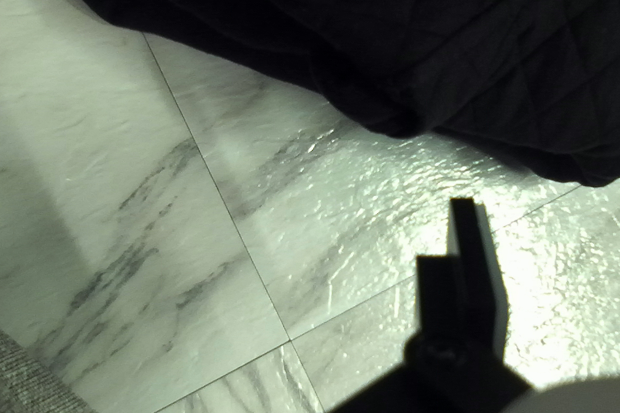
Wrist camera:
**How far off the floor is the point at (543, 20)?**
86 mm

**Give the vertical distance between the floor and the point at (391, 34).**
94 mm

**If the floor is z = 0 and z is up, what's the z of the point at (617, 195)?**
0 mm

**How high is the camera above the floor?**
280 mm

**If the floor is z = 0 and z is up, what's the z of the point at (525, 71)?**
80 mm

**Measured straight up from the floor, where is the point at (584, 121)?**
74 mm

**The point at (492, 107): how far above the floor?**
75 mm

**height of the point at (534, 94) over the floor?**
77 mm

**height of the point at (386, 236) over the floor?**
0 mm

